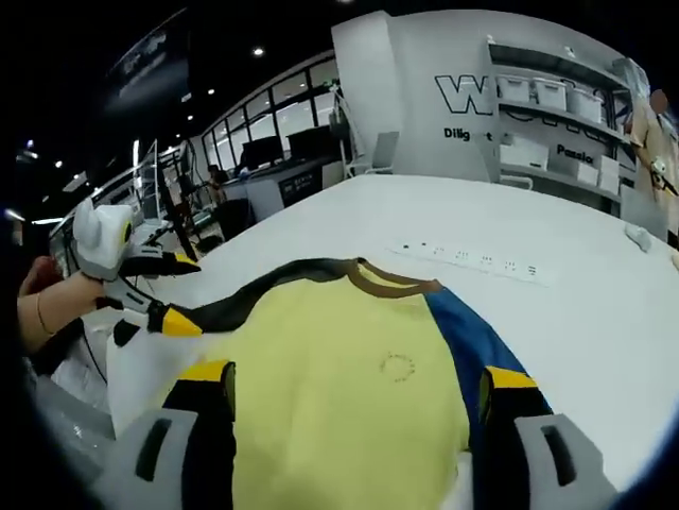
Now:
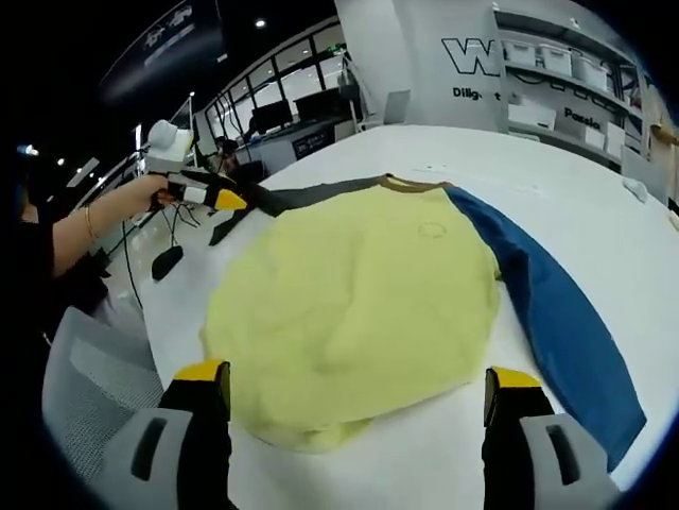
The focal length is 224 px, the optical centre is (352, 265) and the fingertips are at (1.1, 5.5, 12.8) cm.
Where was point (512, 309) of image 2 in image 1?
[470, 495]
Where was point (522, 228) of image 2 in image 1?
[517, 360]
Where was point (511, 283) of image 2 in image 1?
[478, 462]
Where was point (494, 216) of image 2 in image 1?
[484, 343]
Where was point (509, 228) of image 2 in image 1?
[498, 366]
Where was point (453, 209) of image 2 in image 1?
[431, 331]
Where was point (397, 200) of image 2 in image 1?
[364, 309]
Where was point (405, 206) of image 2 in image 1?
[372, 322]
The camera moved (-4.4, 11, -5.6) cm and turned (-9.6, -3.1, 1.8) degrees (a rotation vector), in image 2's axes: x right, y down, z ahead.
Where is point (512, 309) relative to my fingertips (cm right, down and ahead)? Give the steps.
Same point in image 1: (470, 495)
Lens distortion: too large to triangulate
Estimated depth ≈ 16.4 cm
Right of the camera ≈ 14.7 cm
Down from the camera ≈ 4.0 cm
Offset = (right, down, depth) − fingertips = (14.7, 4.0, 16.4) − (1.1, 5.5, 12.8) = (13.6, -1.5, 3.6) cm
Would the fingertips close on that exact spot? no
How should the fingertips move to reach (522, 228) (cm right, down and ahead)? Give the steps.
Same point in image 1: (517, 360)
Lens distortion: too large to triangulate
Estimated depth ≈ 23.5 cm
Right of the camera ≈ 23.0 cm
Down from the camera ≈ -5.0 cm
Offset = (right, down, depth) − fingertips = (23.0, -5.0, 23.5) − (1.1, 5.5, 12.8) = (21.9, -10.5, 10.7) cm
Would the fingertips close on that exact spot? no
